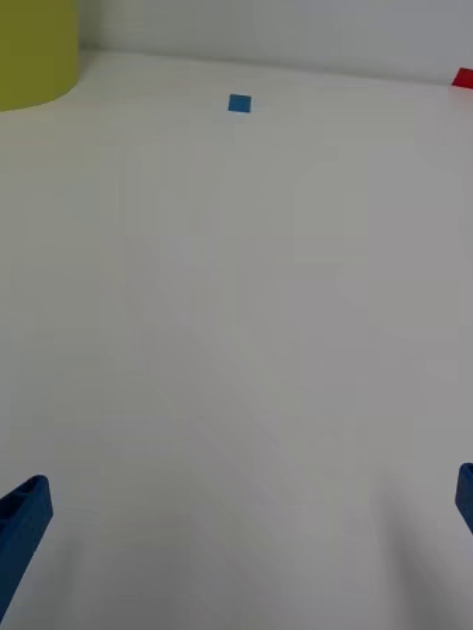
<question>Roughly how far is pixel (274,219) from pixel (41,239) in the actual scene? Use millimetres.</question>
<answer>137 millimeters</answer>
<question>Roughly how far is pixel (292,184) from pixel (157,25) in the actual scene? Use millimetres.</question>
<answer>271 millimeters</answer>
<question>Roughly how far is pixel (11,618) from pixel (155,351) in the actual scene? Use millimetres.</question>
<answer>119 millimeters</answer>
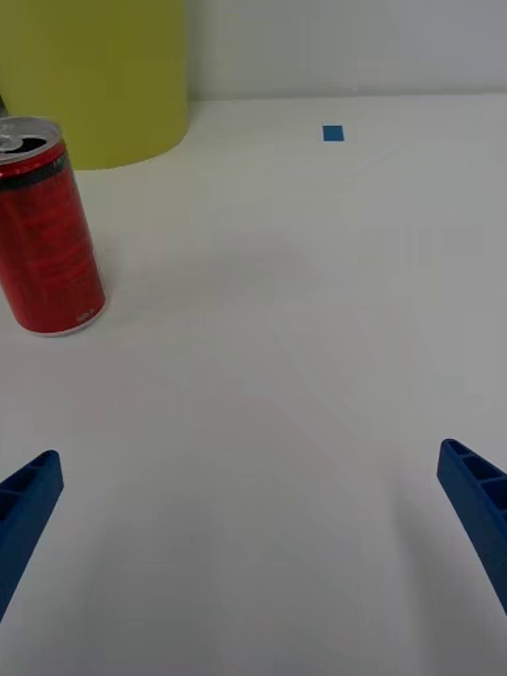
<question>Roughly how far is pixel (346,237) from pixel (414,439) in the actual scene? Use millimetres.</question>
<answer>163 millimeters</answer>
<question>Roughly how far is pixel (104,159) from pixel (342,311) in the actual scene? Use millimetres.</question>
<answer>264 millimeters</answer>
<question>Roughly how far is pixel (241,216) from pixel (275,254) in the actual scene? Use millimetres.</question>
<answer>55 millimeters</answer>
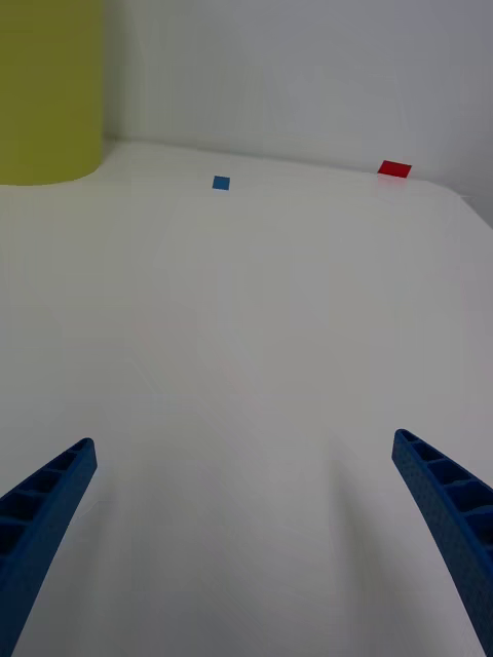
<question>Roughly how far is pixel (106,76) from pixel (45,229) in the actual scene? Use millimetres.</question>
<answer>264 millimeters</answer>
<question>Roughly how far is pixel (267,508) from pixel (113,156) in the actual scene? Use millimetres.</question>
<answer>456 millimeters</answer>
<question>Roughly how far is pixel (312,115) from pixel (236,537) in the actual scene? Use millimetres.</question>
<answer>519 millimeters</answer>
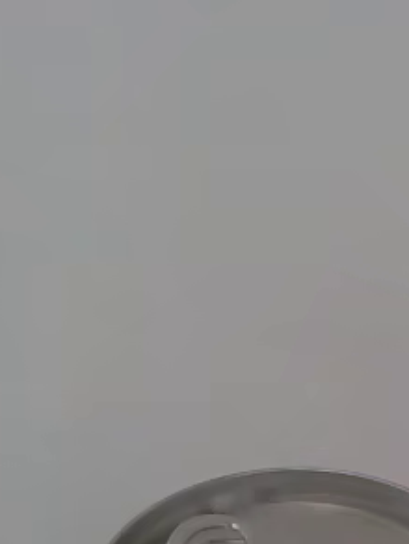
<question>Roughly how far is pixel (110,223) from pixel (108,194) in the actual scene? Use millimetres.</question>
<answer>12 millimeters</answer>
<question>Roughly how far is pixel (307,123) from pixel (186,194) in the actual scene? Use millimetres.</question>
<answer>57 millimeters</answer>
<question>Roughly how far is pixel (12,388) from pixel (242,182) in the actual scene? Use millimetres.</question>
<answer>186 millimeters</answer>
